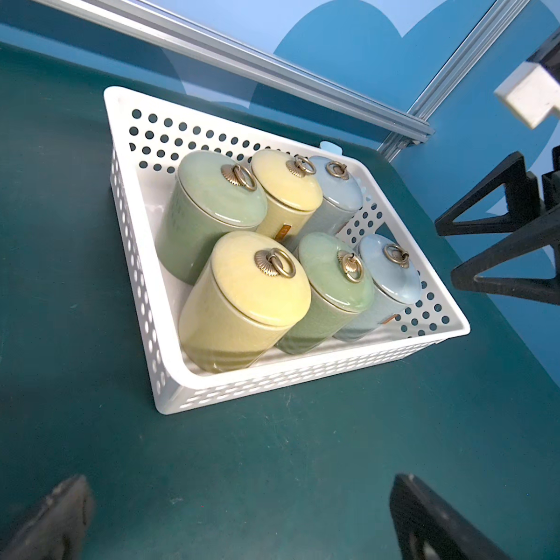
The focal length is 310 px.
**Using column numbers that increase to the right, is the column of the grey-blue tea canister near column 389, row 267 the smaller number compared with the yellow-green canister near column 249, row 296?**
no

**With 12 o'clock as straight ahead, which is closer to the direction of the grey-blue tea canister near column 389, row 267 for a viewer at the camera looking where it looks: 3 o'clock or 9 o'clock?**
3 o'clock

